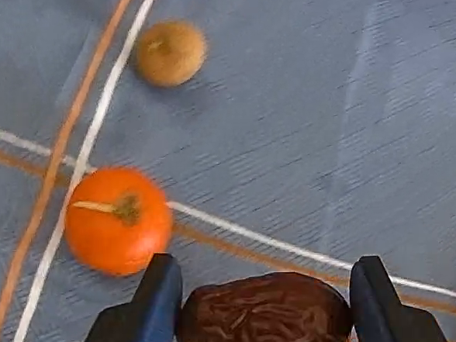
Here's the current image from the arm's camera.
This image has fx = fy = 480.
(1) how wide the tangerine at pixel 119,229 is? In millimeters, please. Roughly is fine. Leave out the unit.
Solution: 36
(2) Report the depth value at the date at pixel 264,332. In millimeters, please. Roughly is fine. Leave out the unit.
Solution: 104
